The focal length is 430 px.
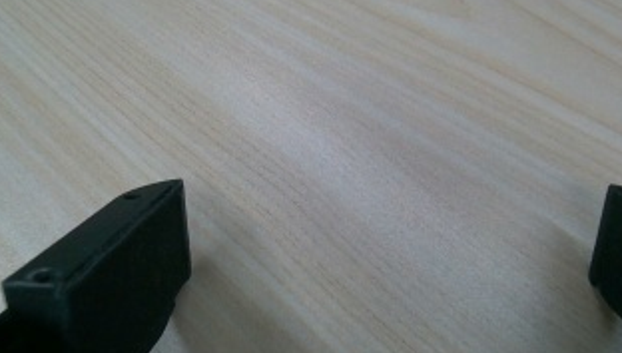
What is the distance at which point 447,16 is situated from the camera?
0.132 m

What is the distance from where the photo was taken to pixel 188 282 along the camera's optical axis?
0.103 metres

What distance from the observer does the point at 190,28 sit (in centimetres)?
13.8

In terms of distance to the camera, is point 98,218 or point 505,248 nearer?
point 98,218

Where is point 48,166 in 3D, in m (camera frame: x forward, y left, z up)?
(0.120, 0.069, 0.003)

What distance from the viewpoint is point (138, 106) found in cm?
12.6

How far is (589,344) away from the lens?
0.292 ft

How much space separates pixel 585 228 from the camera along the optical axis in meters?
0.100

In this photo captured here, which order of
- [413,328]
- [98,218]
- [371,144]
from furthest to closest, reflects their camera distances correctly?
[371,144]
[413,328]
[98,218]

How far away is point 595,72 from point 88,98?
147 mm

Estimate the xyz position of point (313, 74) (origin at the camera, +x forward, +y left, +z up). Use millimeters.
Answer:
(126, -1, 30)

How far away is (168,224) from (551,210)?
88 mm

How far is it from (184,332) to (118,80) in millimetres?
76

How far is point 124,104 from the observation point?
0.127 meters

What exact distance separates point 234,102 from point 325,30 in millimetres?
37

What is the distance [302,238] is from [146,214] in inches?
1.66

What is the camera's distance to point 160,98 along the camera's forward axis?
0.127 meters

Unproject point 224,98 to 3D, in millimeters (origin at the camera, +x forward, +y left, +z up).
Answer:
(125, 24, 22)

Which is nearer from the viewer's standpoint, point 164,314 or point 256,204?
point 164,314

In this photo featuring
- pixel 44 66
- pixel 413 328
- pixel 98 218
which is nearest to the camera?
pixel 98 218

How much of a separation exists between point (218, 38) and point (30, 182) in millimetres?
64

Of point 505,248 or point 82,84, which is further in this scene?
point 82,84

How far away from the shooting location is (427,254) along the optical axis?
0.331ft
